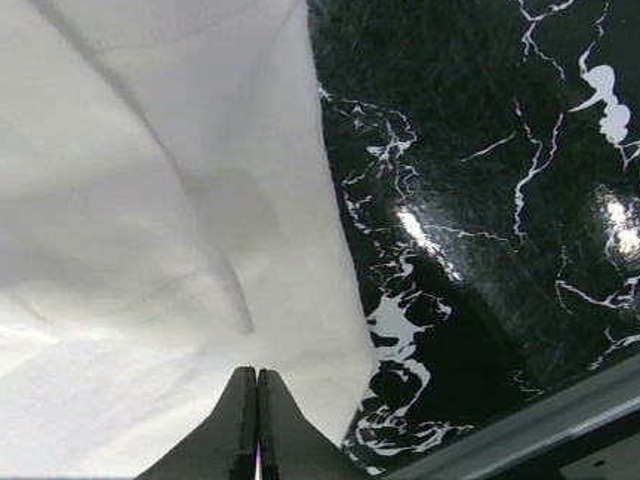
measured fingertip distance to the white shirt located at column 8, row 214 (inches)	3.1
